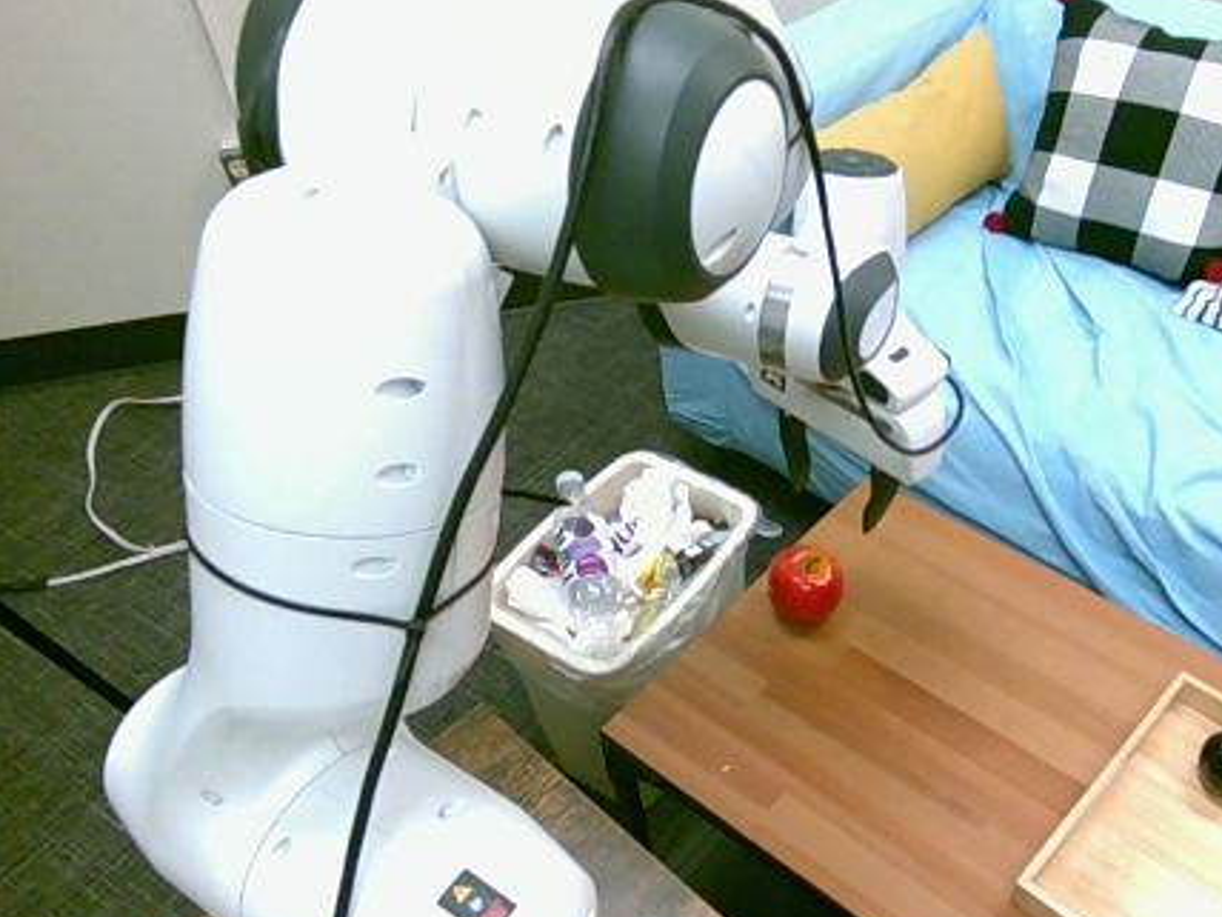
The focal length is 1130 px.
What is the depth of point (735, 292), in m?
0.79
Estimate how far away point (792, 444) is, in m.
1.06
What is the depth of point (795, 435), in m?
1.05
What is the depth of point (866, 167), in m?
0.81
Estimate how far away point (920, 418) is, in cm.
90.9
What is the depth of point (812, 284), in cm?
77.6
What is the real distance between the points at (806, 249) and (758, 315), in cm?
5.7
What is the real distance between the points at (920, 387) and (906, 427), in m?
0.03
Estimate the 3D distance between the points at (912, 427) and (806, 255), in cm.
18.3
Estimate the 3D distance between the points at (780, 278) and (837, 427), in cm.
22.0
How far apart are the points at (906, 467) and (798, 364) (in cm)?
17.6
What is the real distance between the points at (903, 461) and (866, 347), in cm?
14.9
